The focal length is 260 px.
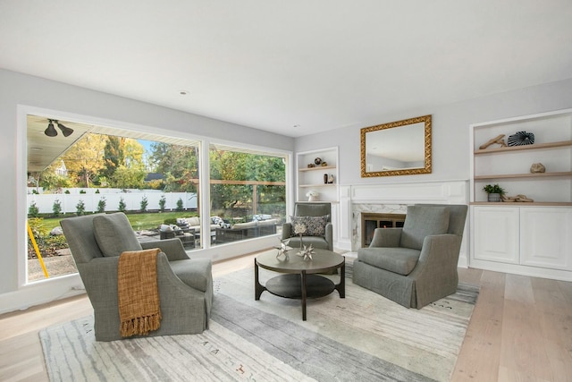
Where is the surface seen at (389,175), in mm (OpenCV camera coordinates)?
(1796, -264, 4598)

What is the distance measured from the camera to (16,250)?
107 inches

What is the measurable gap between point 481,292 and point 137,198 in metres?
4.38

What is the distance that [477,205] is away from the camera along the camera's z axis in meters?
3.76

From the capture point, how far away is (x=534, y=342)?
1943 mm

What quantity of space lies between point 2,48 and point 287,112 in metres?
3.14

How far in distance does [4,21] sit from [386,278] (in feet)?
12.7

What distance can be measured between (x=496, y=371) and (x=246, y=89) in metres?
3.41

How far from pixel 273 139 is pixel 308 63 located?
2.97 meters

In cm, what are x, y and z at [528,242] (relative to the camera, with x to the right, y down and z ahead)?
(315, 67, 343)

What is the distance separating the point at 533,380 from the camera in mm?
1558

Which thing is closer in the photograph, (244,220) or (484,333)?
(484,333)

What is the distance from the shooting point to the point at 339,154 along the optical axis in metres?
5.25

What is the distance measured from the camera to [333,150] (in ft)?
18.0

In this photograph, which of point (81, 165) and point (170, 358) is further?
point (81, 165)

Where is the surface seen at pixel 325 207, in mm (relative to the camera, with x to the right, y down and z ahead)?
(664, 283, 4410)

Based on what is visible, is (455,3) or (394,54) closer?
(455,3)

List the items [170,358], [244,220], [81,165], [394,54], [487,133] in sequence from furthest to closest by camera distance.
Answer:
1. [244,220]
2. [487,133]
3. [81,165]
4. [394,54]
5. [170,358]

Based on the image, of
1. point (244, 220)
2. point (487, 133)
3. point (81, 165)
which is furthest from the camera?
point (244, 220)

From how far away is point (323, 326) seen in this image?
2166mm

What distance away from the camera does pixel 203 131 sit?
436 cm

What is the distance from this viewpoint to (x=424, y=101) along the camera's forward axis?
3848 millimetres

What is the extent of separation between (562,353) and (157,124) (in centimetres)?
471
